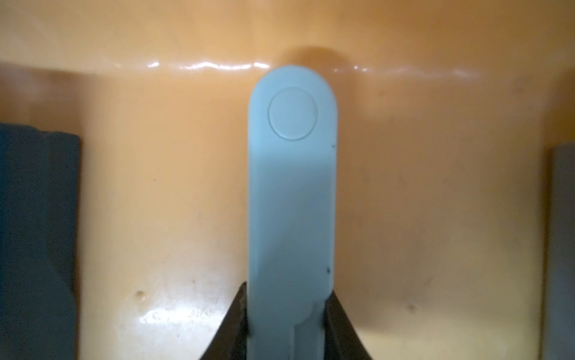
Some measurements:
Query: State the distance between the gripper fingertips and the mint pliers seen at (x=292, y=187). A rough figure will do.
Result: The distance from the fingertips to the mint pliers seen at (x=292, y=187) is 6 centimetres.
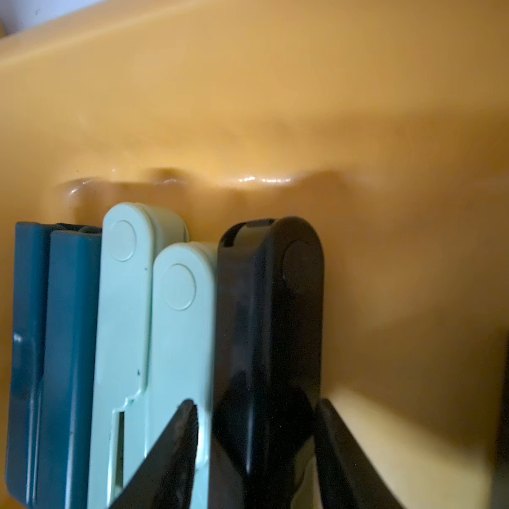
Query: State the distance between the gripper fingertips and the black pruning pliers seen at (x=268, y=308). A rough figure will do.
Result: The distance from the fingertips to the black pruning pliers seen at (x=268, y=308) is 4 centimetres.
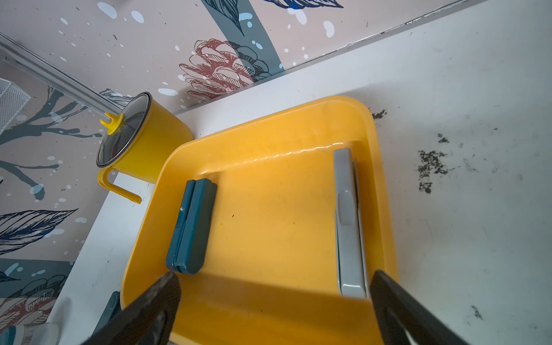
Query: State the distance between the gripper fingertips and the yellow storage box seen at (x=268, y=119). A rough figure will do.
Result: The distance from the fingertips to the yellow storage box seen at (x=268, y=119) is 21 centimetres.
